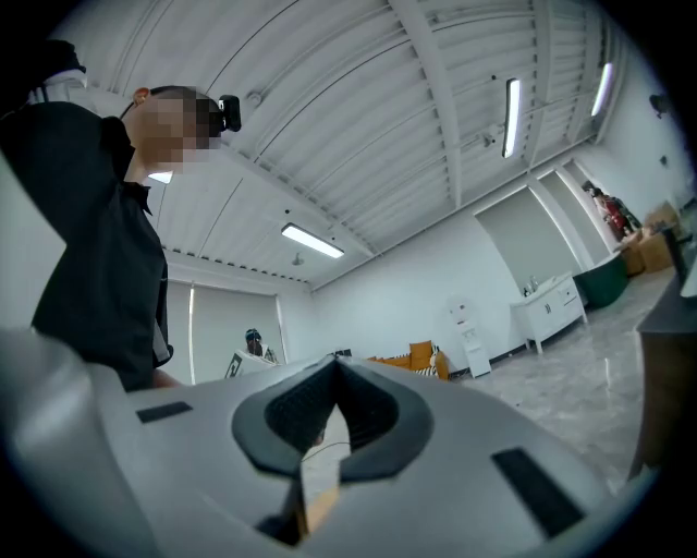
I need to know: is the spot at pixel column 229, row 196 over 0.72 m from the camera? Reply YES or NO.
YES
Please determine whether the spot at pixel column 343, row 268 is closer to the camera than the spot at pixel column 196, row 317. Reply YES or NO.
NO
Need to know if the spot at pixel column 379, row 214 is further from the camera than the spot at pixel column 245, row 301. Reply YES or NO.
NO
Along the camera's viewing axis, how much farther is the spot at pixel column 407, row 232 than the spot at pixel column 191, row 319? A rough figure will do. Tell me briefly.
1.0 m behind.
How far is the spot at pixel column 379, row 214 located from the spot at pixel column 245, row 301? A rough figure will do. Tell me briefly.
About 2.9 m.
